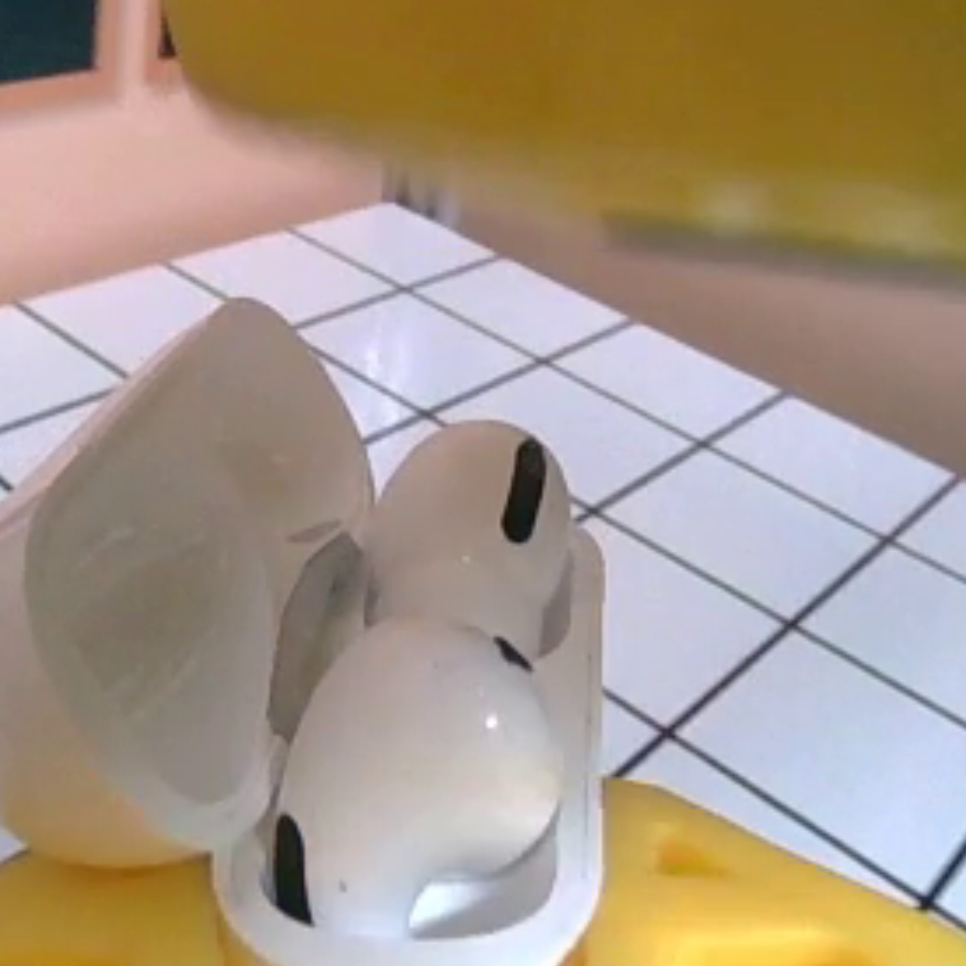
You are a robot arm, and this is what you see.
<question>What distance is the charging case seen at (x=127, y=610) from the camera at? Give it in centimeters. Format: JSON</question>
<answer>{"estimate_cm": 7.3}</answer>
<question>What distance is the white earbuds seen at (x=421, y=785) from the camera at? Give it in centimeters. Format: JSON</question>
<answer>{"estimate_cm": 6.8}</answer>
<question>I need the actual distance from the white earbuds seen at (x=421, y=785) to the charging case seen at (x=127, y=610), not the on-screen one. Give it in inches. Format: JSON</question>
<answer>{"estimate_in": 0.7}</answer>
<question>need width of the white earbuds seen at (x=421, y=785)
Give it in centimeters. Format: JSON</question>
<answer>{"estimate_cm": 1.4}</answer>
